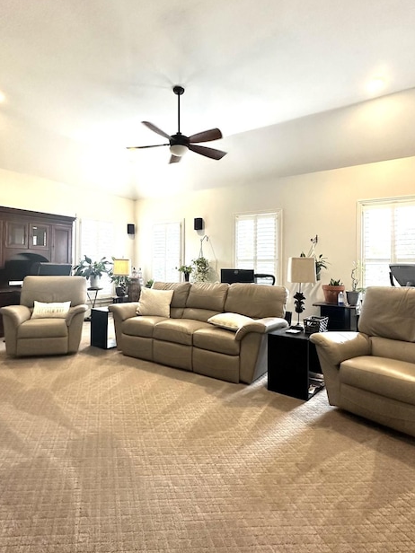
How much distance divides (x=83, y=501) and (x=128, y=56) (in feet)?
13.9

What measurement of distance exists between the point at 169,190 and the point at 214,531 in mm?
7595

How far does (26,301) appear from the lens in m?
5.23

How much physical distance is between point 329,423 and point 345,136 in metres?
4.72

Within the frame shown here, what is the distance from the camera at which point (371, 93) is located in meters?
4.86

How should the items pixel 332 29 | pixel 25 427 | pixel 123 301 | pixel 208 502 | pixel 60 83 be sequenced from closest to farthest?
pixel 208 502, pixel 25 427, pixel 332 29, pixel 60 83, pixel 123 301

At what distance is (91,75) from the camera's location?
4.28m

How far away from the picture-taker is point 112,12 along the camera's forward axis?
123 inches

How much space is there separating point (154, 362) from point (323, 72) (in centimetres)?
431

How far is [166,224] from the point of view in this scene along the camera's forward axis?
873 cm

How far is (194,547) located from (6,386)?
2.87m

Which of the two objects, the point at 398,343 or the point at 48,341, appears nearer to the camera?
the point at 398,343

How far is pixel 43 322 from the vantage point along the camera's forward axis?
4746 mm

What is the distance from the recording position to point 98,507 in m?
1.97

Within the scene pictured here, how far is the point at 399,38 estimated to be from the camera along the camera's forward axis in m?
3.50

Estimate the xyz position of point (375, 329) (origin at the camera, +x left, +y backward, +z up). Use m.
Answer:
(-1.68, -3.45, -0.53)

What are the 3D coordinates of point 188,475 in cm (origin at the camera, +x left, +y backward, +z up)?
(13, -226, -127)

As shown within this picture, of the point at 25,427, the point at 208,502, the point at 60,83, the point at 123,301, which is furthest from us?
the point at 123,301

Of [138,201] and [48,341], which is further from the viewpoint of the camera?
[138,201]

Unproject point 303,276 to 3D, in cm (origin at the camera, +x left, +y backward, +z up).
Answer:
(-109, -392, 1)

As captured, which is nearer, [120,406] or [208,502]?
[208,502]

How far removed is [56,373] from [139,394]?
1256 mm

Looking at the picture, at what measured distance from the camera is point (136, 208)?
9314 millimetres
